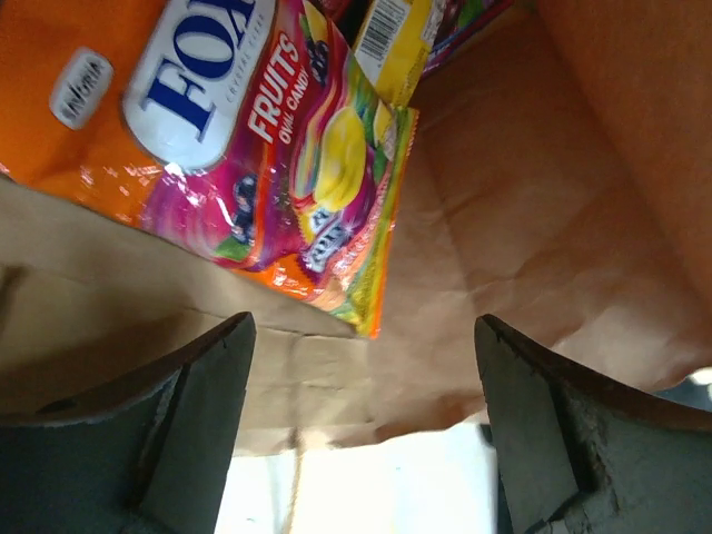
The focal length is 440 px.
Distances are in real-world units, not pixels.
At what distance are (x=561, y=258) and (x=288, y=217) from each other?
0.516 feet

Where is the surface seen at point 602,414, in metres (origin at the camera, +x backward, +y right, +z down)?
(-0.068, 0.038, 0.023)

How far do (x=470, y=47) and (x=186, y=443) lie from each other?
0.987 feet

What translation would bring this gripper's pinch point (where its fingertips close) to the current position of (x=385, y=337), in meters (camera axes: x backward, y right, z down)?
(-0.073, 0.011, 0.017)

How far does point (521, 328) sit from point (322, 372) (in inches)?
4.47

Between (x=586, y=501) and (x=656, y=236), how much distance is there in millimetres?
190

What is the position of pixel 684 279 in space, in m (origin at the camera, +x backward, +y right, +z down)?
(-0.206, 0.155, 0.006)

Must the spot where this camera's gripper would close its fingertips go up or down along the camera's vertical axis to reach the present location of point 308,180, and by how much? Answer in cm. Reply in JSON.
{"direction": "up", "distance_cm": 5.3}

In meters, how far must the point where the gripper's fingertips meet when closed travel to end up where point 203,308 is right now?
0.057

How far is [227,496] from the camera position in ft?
0.505

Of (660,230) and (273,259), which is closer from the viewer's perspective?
(273,259)

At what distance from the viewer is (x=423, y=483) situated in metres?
0.300

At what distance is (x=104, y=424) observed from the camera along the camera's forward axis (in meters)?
0.065

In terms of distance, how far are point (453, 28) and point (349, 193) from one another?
0.431 ft

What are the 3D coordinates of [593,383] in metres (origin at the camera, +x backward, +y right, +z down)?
(-0.086, 0.046, 0.023)

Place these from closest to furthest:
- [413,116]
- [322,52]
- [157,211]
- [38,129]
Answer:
1. [38,129]
2. [157,211]
3. [322,52]
4. [413,116]

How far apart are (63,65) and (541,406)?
0.142 metres

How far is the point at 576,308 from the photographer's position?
0.229 metres

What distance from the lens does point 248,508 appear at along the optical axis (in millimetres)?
162

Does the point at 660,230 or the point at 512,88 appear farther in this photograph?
the point at 512,88

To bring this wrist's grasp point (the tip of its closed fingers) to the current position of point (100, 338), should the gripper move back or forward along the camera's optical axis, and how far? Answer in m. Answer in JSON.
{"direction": "back", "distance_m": 0.029}

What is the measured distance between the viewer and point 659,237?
216 millimetres

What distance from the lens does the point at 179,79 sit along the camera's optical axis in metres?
0.128

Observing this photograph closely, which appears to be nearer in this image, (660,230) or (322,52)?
(322,52)

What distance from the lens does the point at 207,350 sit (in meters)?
0.108

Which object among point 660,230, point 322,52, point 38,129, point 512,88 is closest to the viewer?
point 38,129

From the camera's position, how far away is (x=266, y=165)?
15.3cm
